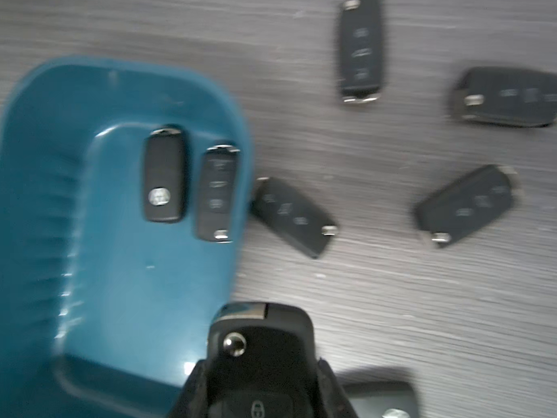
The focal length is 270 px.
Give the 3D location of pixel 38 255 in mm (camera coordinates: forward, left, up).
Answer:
(196, 180, -32)

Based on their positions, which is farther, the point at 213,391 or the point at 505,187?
the point at 505,187

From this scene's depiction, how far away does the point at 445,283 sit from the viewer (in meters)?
0.20

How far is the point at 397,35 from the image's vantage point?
0.21 meters

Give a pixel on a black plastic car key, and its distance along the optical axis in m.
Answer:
(260, 338), 0.076 m

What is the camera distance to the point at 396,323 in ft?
0.65

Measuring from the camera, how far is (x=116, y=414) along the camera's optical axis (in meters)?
0.21

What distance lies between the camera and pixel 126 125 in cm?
22.3

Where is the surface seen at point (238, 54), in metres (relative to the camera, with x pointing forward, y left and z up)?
(0.224, 0.033, 0.117)

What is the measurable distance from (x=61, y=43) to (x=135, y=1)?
0.254 feet

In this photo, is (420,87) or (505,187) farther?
(420,87)

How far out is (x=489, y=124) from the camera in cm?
20.1

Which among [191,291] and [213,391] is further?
[191,291]

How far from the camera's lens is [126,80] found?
17.2 centimetres

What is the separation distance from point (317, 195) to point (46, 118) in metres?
0.20

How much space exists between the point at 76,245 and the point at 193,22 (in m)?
0.20

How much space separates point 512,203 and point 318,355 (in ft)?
0.54

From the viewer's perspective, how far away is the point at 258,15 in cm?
22.4
